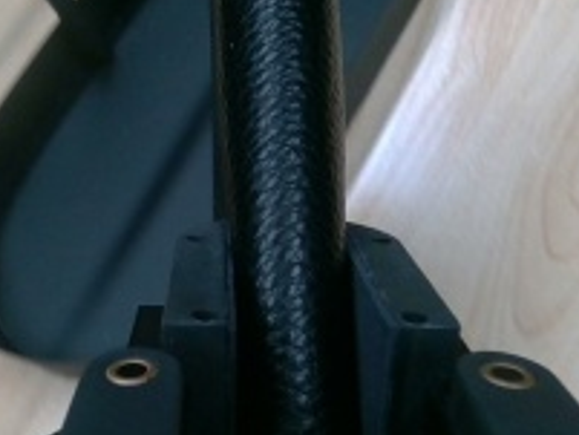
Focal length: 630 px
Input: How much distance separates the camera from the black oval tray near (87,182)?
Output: It's 29.2 cm away.
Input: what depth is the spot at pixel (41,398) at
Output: 24.8 cm or so.
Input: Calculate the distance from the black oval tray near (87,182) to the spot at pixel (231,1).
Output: Straight line: 20.0 cm.
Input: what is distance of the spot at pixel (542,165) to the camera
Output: About 24.3 cm.
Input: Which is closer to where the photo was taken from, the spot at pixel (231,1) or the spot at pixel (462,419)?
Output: The spot at pixel (462,419) is in front.
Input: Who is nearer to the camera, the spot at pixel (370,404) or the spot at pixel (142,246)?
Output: The spot at pixel (370,404) is closer.
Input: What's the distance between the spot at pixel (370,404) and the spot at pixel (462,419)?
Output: ~1.7 cm
